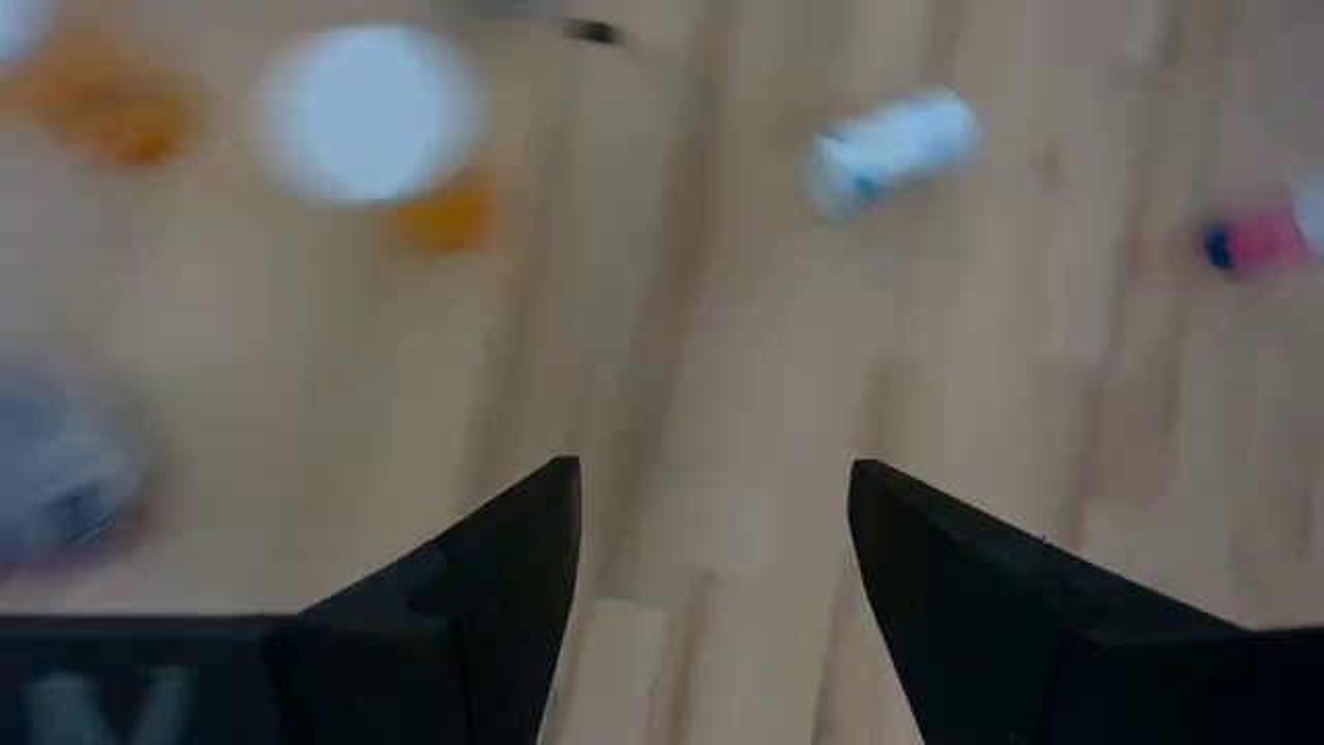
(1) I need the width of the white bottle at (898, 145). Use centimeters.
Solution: 3.9cm
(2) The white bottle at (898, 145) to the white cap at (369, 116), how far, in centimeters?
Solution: 26.9cm
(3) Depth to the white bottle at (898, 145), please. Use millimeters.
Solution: 342mm
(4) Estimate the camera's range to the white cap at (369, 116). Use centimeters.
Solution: 16.3cm
